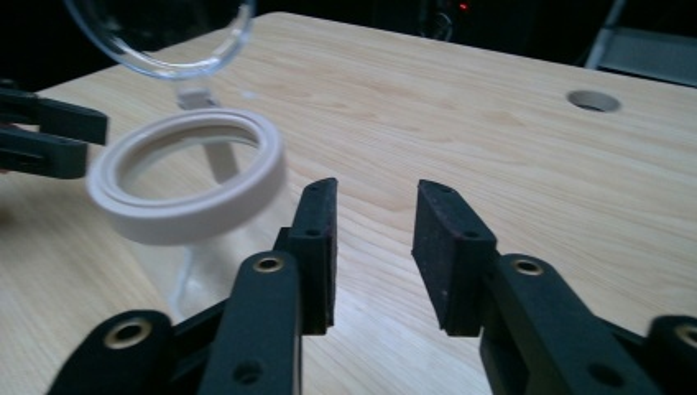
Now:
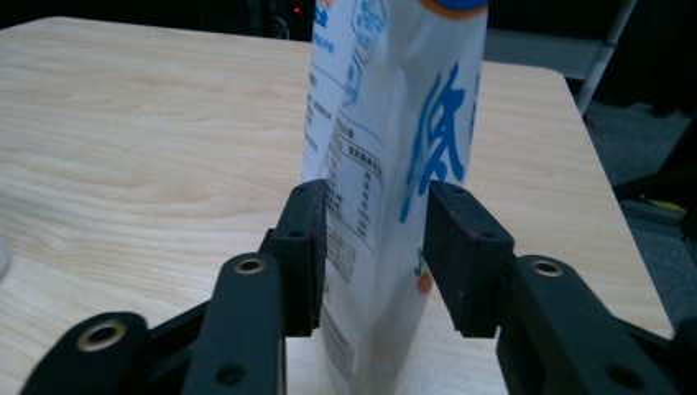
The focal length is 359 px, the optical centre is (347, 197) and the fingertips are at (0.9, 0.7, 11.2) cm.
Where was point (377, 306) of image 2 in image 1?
out of view
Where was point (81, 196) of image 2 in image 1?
[348, 211]
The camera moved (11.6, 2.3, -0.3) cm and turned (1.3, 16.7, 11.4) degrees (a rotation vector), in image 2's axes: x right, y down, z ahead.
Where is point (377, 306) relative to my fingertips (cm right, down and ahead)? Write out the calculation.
Same point in image 1: out of view, so can't triangulate
Depth by eye: about 9.9 cm
Right of the camera = (x - centre x) * depth / focal length = (377 - 347) * 9.9 / 359 = 0.8 cm
Down from the camera = (y - centre y) * depth / focal length = (306 - 197) * 9.9 / 359 = 3.0 cm
From the fingertips = (right, down, depth) - fingertips = (0.8, 3.0, 9.9) - (0.9, 0.7, 11.2) = (-0.1, 2.3, -1.3) cm
Is that point where the fingertips would close? no
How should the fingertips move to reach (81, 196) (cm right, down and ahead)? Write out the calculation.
Same point in image 1: (348, 211)
Lens distortion: small
Without the rotation = (348, 211) rotated by (-1.3, -16.7, -11.4) degrees = (245, 230)
Parallax in x = 245 - 81 = 164 px
Pixels from centre = 245 - 347 = -102 px
Depth = (focal length * move right - pixels from centre * move ahead) / parallax = (359 * 11.6 - (-102) * (-0.3)) / 164 = (4164.4 - 30.6) / 164 = 4133.8 / 164 = 25.2 cm
Right of the camera: about -18.9 cm
Down from the camera: about 0.0 cm
From the fingertips = (right, down, depth) - fingertips = (-18.9, 0.0, 25.2) - (0.9, 0.7, 11.2) = (-19.8, -0.7, 14.0) cm
Is that point where the fingertips would close? no
